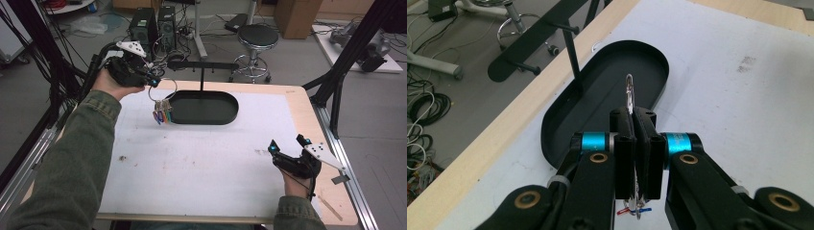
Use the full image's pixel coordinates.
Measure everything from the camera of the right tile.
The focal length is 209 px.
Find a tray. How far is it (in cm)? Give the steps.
Pixel: (614, 72)
Opposite edges: (541, 132), (662, 55)
Span in the image = √((662 - 541)² + (132 - 55)²) = 143 px
Physical span ≈ 27.4 cm
Depth = focal length × physical span / span in the image = 209 × 27.4 / 143 = 40.0 cm
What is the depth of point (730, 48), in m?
0.442
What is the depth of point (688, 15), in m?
0.502
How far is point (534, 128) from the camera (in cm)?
38.1
